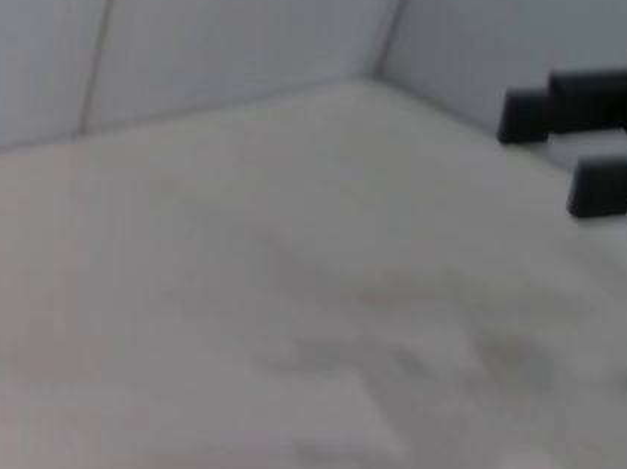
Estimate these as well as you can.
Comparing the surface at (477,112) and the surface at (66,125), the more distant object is the surface at (477,112).
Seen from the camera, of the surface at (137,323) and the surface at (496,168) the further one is the surface at (496,168).
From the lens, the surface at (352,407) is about 36.6cm away.
